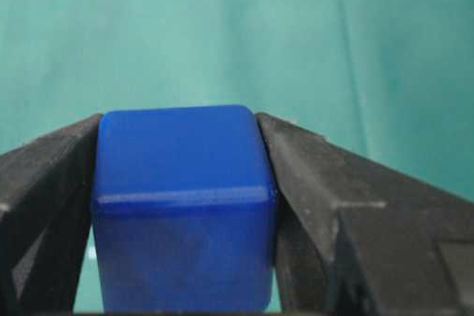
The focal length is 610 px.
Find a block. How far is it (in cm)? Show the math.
Position in the image: (183, 177)
Edge pixels: (92, 208), (276, 208)
Span in pixels = 276 - 92 = 184 px
Real span ≈ 3.7 cm
Distance from the camera = focal length · real span / span in pixels = 610 · 3.7 / 184 = 12.3 cm
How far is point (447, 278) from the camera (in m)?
0.078
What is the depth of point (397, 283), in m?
0.078
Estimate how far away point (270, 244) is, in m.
0.128
